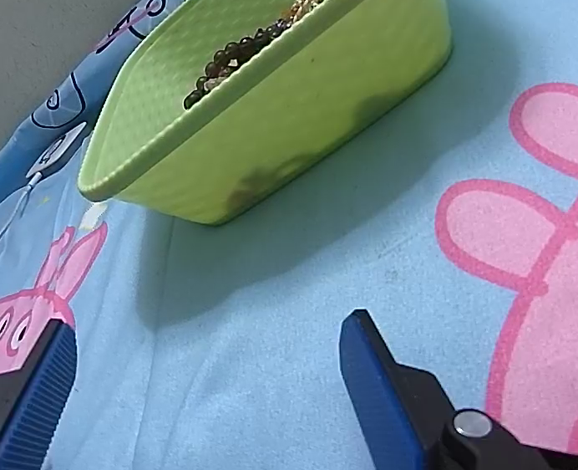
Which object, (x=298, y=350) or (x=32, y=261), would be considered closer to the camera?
(x=298, y=350)

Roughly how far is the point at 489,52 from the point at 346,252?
0.09 metres

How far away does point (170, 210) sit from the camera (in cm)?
19.5

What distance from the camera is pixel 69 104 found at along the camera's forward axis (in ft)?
1.53

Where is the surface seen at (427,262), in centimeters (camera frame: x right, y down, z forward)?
(3.7, 0.8, 13.5)

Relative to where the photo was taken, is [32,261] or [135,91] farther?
[32,261]

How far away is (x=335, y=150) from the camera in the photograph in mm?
190

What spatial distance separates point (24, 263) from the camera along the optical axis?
0.36m

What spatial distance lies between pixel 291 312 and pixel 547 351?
0.260 feet

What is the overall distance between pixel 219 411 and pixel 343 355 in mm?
48

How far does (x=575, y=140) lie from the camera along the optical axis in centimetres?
12.1

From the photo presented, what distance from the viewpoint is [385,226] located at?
0.15 m

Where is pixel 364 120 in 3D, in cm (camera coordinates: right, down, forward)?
(2.8, -4.1, 18.2)

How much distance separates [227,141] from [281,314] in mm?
59

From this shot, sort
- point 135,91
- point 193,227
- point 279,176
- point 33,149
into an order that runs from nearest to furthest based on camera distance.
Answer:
point 279,176, point 193,227, point 135,91, point 33,149

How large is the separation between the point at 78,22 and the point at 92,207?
0.23 meters

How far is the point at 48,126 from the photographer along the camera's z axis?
0.49m

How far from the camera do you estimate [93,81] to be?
1.466ft

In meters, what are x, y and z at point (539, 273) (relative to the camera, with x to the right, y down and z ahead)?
(0.059, 0.010, 0.110)

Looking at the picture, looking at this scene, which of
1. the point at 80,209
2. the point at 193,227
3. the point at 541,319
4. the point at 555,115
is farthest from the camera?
the point at 80,209

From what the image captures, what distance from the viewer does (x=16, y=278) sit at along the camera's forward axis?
35.2cm

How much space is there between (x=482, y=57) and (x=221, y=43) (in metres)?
0.18
